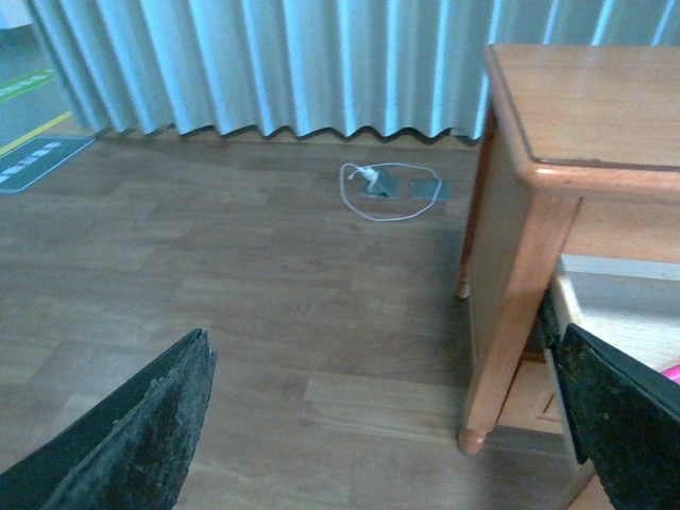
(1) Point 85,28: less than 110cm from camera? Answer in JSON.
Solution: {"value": false}
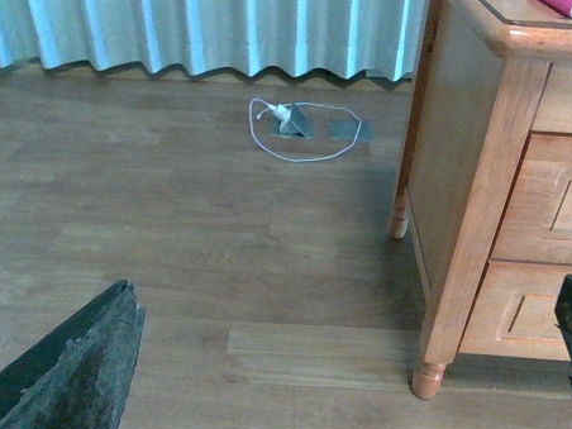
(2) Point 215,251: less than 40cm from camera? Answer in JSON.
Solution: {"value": false}
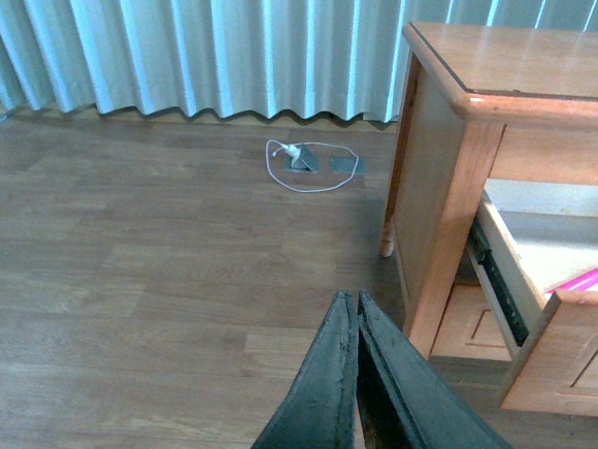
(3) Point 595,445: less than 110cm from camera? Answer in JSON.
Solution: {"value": true}
